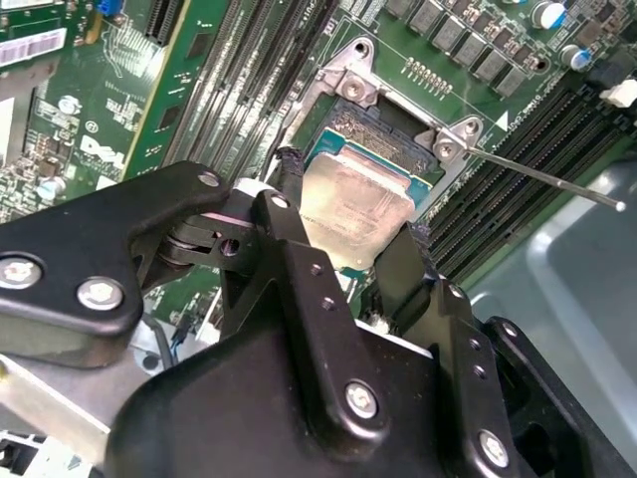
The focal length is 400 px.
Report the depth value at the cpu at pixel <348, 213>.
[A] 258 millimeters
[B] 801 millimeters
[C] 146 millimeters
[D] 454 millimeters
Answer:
C
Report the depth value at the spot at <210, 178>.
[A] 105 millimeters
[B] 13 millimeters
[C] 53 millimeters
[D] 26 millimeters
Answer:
A
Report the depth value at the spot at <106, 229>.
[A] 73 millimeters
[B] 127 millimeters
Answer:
A
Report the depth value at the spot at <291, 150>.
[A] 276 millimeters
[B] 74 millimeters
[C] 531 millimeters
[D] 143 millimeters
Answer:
D
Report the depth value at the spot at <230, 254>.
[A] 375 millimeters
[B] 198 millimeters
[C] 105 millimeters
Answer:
C
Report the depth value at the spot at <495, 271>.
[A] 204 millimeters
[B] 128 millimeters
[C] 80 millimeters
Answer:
A
